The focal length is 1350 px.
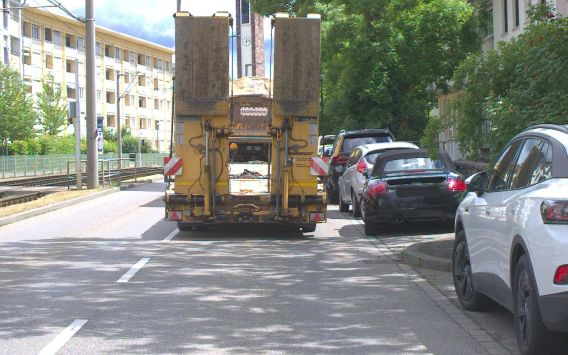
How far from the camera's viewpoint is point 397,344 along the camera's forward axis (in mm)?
10213

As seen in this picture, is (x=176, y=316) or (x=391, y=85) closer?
(x=176, y=316)

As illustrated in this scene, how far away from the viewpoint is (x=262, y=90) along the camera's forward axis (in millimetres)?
31751

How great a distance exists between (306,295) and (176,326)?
2611 mm

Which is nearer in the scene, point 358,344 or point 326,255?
point 358,344

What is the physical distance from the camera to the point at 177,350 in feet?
32.6

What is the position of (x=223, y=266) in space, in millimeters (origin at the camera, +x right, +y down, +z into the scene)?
(-742, 1083, 16498)

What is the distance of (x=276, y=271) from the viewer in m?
15.9

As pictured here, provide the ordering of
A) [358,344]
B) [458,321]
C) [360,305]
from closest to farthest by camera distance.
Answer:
1. [358,344]
2. [458,321]
3. [360,305]

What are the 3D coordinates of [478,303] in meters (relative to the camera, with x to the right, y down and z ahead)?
(1.69, 1.08, 11.77)

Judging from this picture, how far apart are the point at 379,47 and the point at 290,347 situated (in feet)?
117

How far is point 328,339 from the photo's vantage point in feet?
34.8

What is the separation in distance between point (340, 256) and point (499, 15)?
1221 inches

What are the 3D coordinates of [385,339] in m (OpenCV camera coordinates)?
(0.79, 1.25, 10.53)

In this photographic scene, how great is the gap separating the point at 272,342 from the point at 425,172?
11.9 metres

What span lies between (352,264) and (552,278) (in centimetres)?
799

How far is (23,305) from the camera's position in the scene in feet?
41.3

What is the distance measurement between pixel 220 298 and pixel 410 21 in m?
36.5

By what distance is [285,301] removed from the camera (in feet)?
42.7

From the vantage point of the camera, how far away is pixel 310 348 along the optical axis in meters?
10.1

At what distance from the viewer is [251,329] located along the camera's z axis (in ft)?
36.3

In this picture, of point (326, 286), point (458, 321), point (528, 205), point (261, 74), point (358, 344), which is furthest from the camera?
point (261, 74)

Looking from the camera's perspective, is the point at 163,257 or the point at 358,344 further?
the point at 163,257
